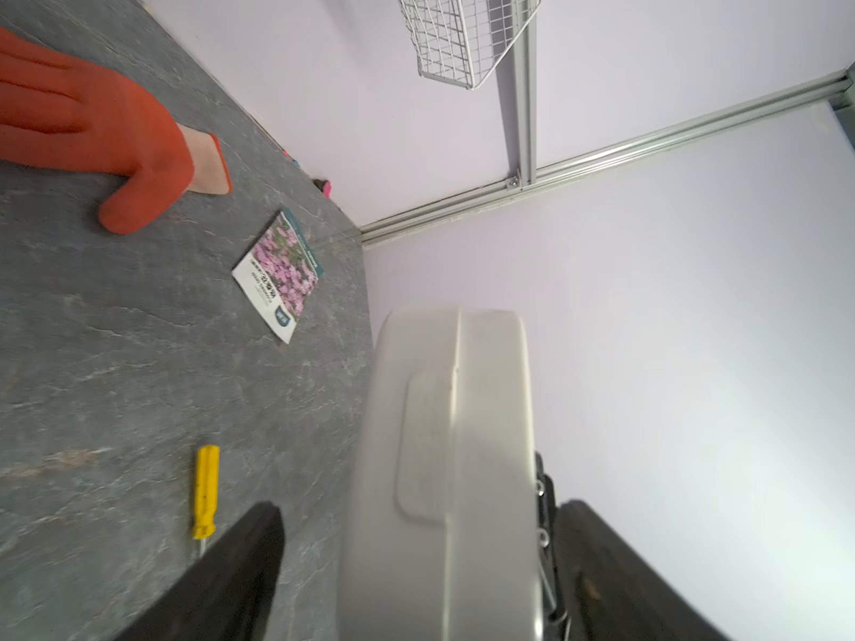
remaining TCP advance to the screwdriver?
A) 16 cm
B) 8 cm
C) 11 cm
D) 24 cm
A) 16 cm
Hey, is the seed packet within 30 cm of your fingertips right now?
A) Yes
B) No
B) No
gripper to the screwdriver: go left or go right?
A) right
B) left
B) left
